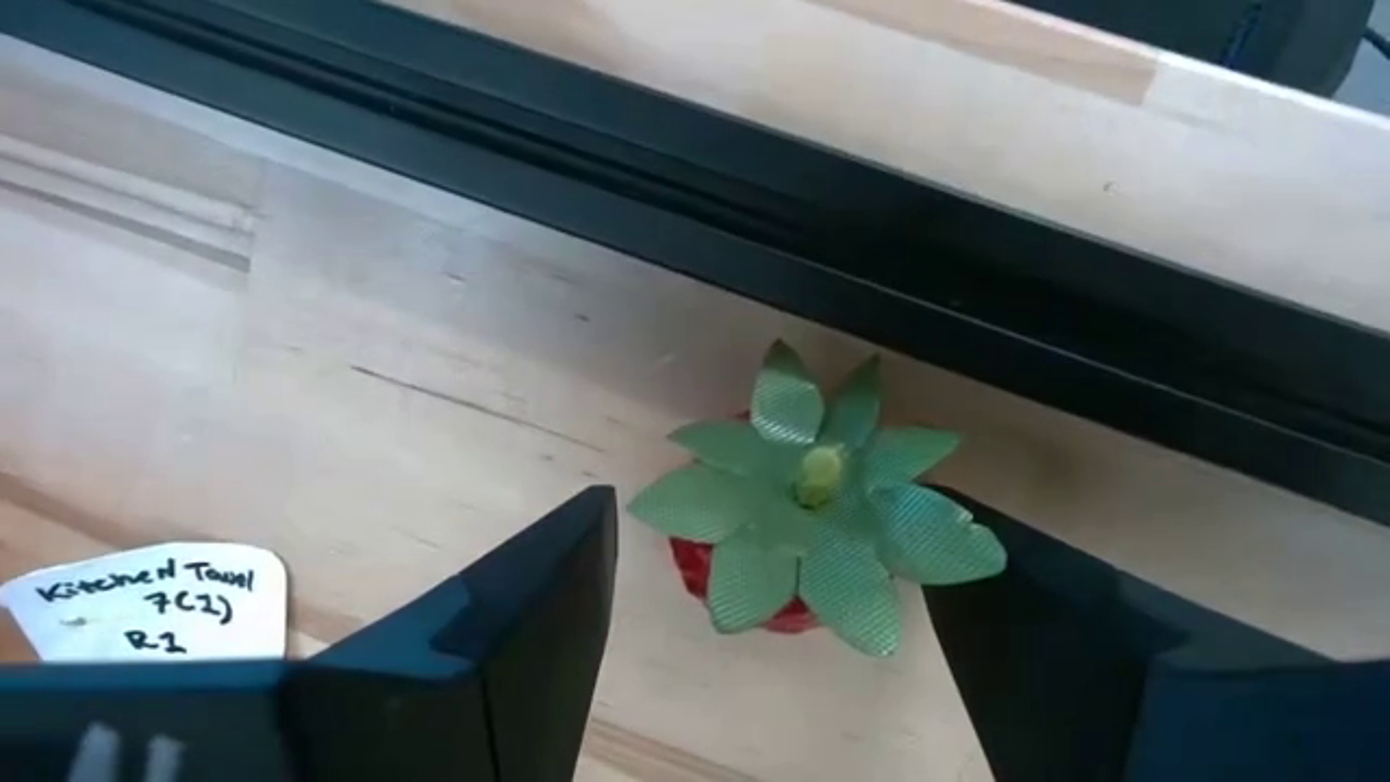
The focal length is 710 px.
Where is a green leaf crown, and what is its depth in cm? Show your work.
Location: (804, 522)
Endpoints: (707, 594), (925, 429)
Apparent size = √((925 - 707)² + (594 - 429)²) = 273 px
Actual size ≈ 3.4 cm
Distance = focal length · actual size / apparent size = 710 · 3.4 / 273 = 8.8 cm
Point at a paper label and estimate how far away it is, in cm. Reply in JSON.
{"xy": [150, 598], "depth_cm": 14.1}
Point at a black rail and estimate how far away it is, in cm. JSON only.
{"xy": [872, 240], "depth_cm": 9.9}
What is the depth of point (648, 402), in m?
0.116
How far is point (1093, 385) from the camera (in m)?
0.100
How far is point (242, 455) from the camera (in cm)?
13.2
